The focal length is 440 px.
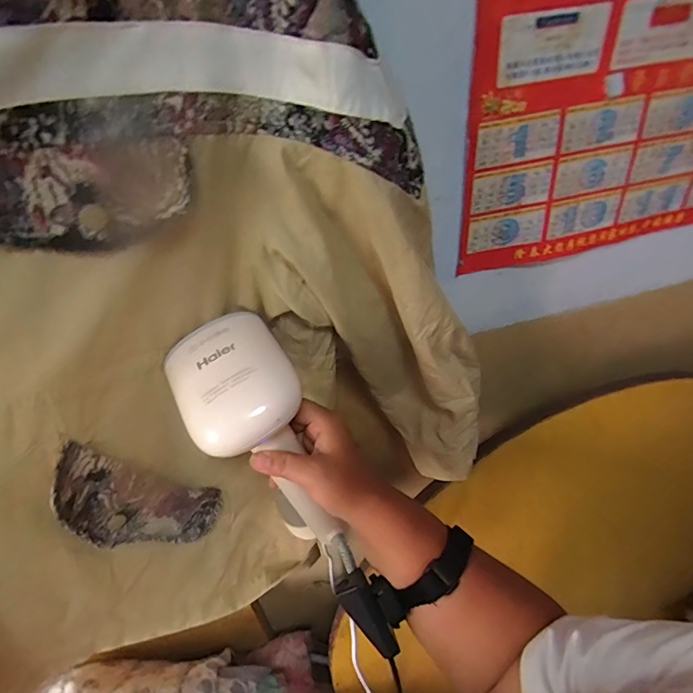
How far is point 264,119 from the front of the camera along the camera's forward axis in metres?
0.320

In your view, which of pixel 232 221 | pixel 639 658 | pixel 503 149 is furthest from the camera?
pixel 503 149

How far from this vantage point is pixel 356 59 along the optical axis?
0.296 m

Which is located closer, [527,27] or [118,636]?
[527,27]

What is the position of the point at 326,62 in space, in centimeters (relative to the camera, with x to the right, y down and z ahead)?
(-1.3, -18.6, 29.0)

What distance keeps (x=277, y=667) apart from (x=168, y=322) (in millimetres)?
766

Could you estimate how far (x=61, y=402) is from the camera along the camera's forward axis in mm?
340

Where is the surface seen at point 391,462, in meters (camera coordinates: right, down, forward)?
(0.073, 0.189, 0.721)

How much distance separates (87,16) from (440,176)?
0.324 meters

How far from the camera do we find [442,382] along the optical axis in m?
0.473

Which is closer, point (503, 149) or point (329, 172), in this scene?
point (329, 172)

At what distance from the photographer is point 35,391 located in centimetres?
32.4

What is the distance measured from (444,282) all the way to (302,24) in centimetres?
32.1

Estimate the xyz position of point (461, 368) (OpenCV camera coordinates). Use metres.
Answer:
(0.124, 0.024, 0.479)

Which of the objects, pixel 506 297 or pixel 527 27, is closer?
pixel 527 27

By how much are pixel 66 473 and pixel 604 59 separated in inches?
23.36

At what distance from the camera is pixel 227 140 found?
1.062 feet

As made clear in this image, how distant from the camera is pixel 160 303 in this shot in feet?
1.175

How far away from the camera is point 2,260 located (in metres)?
0.285

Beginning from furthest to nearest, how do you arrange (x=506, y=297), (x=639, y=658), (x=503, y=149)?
1. (x=506, y=297)
2. (x=503, y=149)
3. (x=639, y=658)

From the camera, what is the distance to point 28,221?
285 mm

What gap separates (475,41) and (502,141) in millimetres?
96
